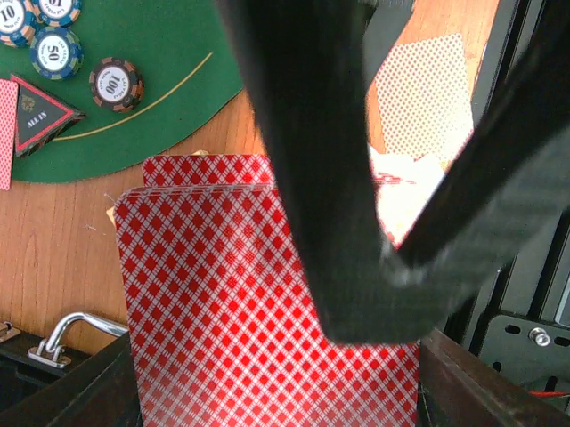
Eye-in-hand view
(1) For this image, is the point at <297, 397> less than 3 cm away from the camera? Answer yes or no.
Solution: No.
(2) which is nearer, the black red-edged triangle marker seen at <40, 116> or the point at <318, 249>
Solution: The point at <318, 249>.
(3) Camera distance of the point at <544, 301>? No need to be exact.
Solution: 26 cm.
